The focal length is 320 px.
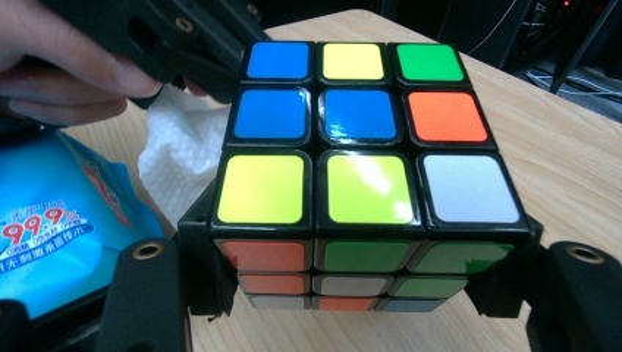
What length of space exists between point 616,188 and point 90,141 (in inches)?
17.16

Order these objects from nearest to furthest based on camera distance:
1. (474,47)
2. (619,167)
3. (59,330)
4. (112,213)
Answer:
1. (59,330)
2. (112,213)
3. (619,167)
4. (474,47)

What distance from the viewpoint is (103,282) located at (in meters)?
0.132

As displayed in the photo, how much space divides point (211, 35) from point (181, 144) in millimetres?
40

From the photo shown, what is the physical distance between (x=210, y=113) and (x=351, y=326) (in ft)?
0.431

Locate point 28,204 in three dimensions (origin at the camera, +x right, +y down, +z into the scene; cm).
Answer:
(-12.1, 1.2, 13.6)

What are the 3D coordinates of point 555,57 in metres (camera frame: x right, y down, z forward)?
(1.206, -0.580, 1.559)

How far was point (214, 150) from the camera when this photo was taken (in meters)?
0.121

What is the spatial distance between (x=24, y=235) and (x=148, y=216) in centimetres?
6.5

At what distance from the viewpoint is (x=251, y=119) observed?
0.062m

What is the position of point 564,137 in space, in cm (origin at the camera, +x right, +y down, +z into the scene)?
(23.6, -3.6, 29.4)

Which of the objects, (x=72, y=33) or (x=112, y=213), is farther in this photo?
(x=112, y=213)

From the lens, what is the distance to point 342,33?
1.498ft

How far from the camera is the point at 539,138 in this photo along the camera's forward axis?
11.50 inches

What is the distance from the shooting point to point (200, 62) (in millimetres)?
104

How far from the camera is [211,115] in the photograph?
0.404ft

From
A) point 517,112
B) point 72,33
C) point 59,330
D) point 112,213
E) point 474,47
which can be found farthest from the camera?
point 474,47

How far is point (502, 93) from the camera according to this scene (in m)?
0.348

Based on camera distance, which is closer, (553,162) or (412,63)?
(412,63)

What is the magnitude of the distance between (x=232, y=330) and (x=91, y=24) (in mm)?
150

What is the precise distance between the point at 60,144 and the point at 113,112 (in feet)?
0.173

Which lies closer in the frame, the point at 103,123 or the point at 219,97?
the point at 219,97

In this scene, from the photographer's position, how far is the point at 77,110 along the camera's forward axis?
140 mm
